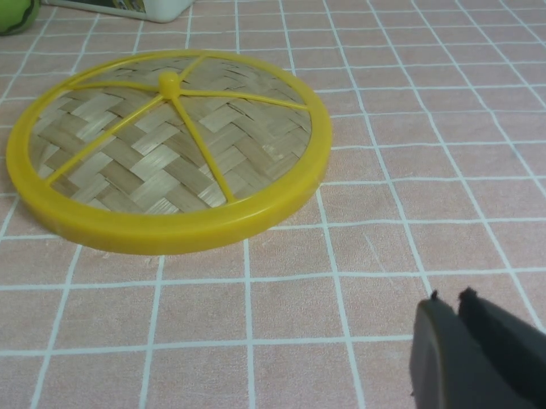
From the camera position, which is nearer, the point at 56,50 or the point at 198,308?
the point at 198,308

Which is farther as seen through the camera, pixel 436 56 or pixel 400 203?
pixel 436 56

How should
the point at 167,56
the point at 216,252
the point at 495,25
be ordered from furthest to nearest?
the point at 495,25 → the point at 167,56 → the point at 216,252

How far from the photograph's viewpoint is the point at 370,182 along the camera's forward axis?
0.351m

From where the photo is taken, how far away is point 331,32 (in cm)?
52.1

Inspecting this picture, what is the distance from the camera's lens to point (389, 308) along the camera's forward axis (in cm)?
27.6

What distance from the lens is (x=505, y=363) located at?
0.095m

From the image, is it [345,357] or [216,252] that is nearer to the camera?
[345,357]

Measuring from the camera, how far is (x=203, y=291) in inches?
11.08

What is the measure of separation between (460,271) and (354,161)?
11.1 centimetres

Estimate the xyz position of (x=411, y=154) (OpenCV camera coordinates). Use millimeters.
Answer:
(98, -36, 375)

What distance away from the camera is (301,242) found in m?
0.310

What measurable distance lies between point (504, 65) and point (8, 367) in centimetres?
45.1

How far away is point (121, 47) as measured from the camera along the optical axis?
49.1 cm

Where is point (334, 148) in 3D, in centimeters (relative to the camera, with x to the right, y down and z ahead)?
(4.5, -4.1, 38.0)

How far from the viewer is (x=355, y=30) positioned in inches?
20.59

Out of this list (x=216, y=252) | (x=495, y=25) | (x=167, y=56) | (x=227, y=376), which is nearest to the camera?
(x=227, y=376)

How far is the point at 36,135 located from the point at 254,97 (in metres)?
0.152

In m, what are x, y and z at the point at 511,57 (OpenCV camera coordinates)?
(0.215, -0.134, 0.484)

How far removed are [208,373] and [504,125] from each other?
0.965 ft

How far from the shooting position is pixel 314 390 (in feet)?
0.791

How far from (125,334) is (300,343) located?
89mm

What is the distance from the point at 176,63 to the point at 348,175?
16.5 cm
